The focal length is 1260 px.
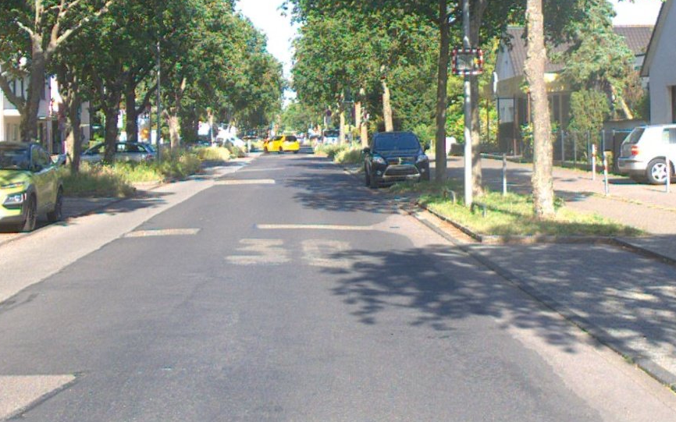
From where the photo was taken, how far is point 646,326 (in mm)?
10385

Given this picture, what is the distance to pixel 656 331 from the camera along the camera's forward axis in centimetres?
1005

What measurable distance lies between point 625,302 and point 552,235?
619cm

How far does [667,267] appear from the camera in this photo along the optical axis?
14.4 meters

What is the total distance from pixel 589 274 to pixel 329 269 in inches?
117

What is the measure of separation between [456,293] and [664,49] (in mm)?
30550

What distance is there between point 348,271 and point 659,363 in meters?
6.49

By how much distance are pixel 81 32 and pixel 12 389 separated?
114 feet

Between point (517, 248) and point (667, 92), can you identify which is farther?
point (667, 92)

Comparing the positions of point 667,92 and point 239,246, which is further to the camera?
point 667,92

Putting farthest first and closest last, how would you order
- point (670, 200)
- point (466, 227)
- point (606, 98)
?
1. point (606, 98)
2. point (670, 200)
3. point (466, 227)

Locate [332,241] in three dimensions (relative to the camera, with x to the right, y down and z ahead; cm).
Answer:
(-8, 43, 1855)

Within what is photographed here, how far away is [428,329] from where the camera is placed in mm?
10371

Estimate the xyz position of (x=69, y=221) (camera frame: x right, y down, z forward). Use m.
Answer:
(-5.31, 0.20, 25.11)

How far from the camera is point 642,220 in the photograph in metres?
20.4

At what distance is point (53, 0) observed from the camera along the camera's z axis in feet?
120

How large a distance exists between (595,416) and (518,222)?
12198 millimetres

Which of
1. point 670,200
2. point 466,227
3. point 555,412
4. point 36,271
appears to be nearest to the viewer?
point 555,412

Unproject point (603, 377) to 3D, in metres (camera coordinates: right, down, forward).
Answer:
(1.74, 1.04, 8.32)

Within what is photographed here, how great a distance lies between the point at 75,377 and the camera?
823cm

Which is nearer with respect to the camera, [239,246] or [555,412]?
[555,412]

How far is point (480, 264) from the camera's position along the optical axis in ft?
51.0

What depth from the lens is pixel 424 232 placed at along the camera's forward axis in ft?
68.4
